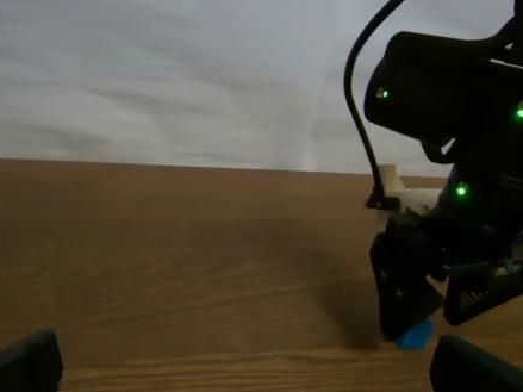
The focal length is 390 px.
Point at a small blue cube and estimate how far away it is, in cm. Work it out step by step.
Position in the image: (412, 340)
Endpoints: (399, 348), (432, 329)
Size in the image = sqrt((432 - 399)^2 + (348 - 329)^2) = 38 px
Real size: about 3.4 cm
Distance from the camera = focal length * real size / size in the image = 390 * 3.4 / 38 = 34.9 cm
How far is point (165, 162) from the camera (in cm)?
63.5
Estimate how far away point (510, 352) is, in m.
0.360
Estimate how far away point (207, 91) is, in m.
0.587
